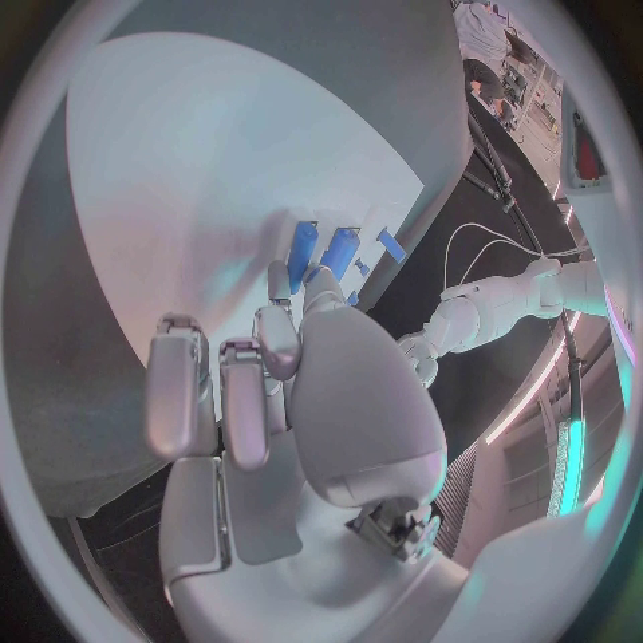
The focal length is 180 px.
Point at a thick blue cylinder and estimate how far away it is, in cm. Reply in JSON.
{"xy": [344, 244], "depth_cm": 13.7}
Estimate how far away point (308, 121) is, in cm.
7.5
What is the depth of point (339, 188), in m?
0.13
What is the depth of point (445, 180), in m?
0.32
